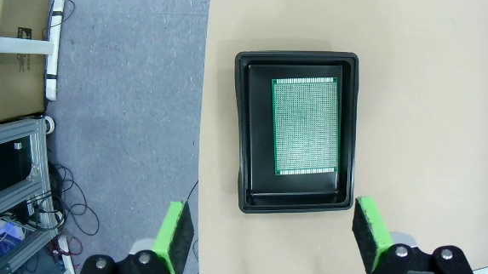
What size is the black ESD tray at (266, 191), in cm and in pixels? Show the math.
Actual size ≈ 18.7 cm
Edges: (296, 52), (296, 211)
Apparent size = 211 − 52 = 159 px
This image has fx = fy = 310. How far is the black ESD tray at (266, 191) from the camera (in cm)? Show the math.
Distance from the camera = focal length × actual size ÷ apparent size = 310 × 18.7 ÷ 159 = 36.5 cm
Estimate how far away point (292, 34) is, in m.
0.359
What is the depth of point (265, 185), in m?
0.380
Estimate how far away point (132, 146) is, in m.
1.249
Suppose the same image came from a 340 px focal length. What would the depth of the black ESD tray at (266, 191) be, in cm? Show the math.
Distance from the camera = focal length × actual size ÷ apparent size = 340 × 18.7 ÷ 159 = 40.0 cm
